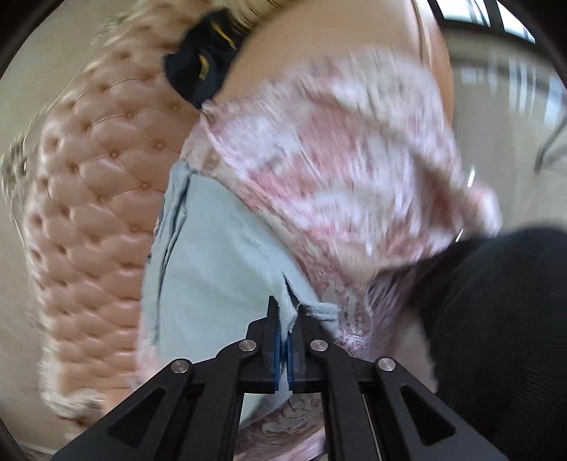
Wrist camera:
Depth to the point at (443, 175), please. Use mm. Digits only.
136
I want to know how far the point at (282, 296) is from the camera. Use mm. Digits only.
125
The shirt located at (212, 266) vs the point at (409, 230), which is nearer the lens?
point at (409, 230)
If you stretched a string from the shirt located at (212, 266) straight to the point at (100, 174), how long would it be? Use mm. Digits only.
595
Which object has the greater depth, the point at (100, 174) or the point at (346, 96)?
point at (100, 174)
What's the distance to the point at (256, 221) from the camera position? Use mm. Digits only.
172
